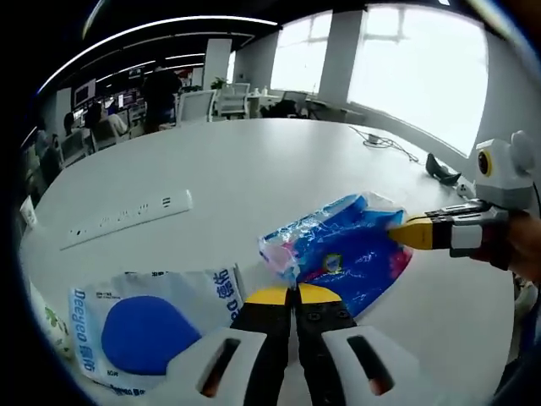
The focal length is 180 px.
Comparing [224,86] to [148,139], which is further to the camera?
[224,86]

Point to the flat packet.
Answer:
[148, 325]

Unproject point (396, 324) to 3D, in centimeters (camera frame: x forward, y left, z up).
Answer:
(13.2, -11.3, -12.1)

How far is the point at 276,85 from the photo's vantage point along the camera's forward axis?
330.9 centimetres

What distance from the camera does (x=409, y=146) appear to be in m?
0.995

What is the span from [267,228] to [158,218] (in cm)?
16.0

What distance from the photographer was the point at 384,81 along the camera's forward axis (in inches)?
61.00

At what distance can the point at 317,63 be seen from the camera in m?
2.290

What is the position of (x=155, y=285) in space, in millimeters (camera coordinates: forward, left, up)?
(122, 123, -72)

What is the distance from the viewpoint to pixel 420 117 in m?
1.363

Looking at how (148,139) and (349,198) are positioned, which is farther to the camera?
(148,139)

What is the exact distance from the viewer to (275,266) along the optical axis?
5.33 inches

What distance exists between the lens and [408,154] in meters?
0.737

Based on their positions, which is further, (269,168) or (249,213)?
(269,168)

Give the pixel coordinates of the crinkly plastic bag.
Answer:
[347, 249]

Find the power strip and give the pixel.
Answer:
(128,218)

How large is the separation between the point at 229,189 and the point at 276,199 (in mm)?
80

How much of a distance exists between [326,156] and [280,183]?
21.1 cm

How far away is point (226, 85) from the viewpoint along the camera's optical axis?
223.6cm

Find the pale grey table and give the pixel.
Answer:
(279,165)
